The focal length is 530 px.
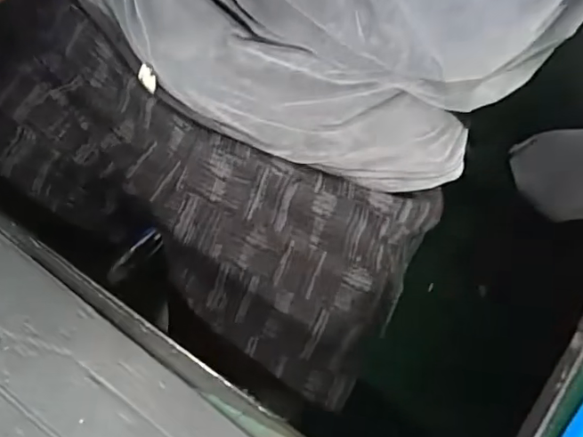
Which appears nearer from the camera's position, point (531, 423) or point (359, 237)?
point (531, 423)

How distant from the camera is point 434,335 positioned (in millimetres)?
1246

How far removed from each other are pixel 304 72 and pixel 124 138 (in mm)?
151

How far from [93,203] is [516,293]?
102.5 centimetres

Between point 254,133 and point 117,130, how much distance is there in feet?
0.358

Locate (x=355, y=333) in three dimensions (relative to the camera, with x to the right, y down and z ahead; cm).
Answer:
(4.7, 9.4, 45.5)

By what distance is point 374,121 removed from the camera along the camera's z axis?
0.425 m

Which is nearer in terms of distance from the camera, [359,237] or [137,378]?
[137,378]

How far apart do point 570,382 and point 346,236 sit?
172 mm

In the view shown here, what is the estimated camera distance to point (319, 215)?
1.451 feet

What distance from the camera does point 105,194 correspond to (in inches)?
17.44

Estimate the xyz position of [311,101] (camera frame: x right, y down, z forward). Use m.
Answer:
(0.010, -0.084, 0.403)

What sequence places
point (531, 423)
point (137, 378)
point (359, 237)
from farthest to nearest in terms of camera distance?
point (359, 237)
point (531, 423)
point (137, 378)

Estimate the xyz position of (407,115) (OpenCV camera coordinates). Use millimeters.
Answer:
(78, -75, 425)

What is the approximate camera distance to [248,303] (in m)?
0.443

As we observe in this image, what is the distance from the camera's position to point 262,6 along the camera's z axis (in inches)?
13.74

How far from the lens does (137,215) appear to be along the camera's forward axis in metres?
0.464

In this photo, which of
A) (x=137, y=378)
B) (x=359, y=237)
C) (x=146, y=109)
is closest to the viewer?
(x=137, y=378)

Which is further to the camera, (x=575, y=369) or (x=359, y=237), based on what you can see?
(x=359, y=237)

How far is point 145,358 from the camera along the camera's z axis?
0.940 ft

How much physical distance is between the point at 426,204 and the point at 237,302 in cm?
18.1

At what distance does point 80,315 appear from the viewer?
28.3 cm

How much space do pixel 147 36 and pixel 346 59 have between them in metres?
0.146
